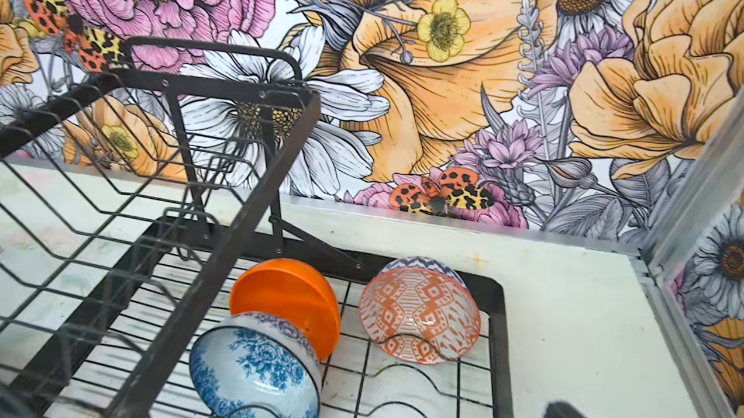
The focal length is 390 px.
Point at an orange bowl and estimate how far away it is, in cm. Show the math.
Location: (283, 288)
Edges: (242, 275), (340, 325)
Span in the image = √((340 - 242)² + (325 - 275)²) = 110 px
Actual span ≈ 10.2 cm
Distance from the camera = focal length × actual span / span in the image = 390 × 10.2 / 110 = 36.2 cm
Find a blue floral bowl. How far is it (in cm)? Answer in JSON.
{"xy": [252, 363], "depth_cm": 37.5}
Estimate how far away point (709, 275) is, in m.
0.487
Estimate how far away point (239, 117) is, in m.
0.584
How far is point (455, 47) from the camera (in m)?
0.464
